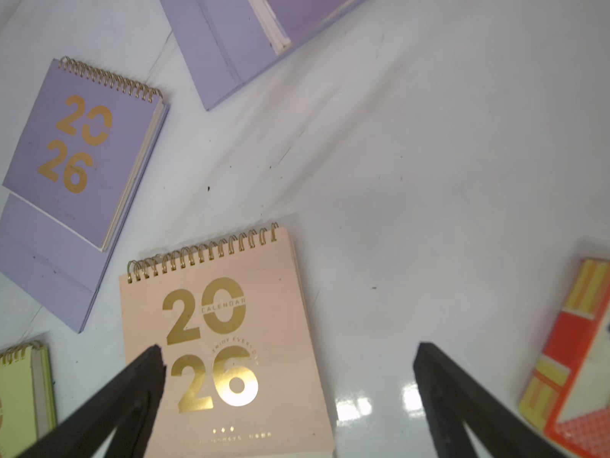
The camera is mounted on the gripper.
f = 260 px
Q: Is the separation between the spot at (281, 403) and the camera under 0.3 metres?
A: Yes.
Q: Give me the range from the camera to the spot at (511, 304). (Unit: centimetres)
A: Approximately 16.5 centimetres.
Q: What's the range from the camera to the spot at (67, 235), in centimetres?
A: Approximately 23.4 centimetres.
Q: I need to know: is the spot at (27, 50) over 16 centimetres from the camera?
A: Yes.
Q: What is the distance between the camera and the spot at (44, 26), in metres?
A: Approximately 0.269 metres.
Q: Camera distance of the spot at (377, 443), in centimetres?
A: Approximately 17.4 centimetres.
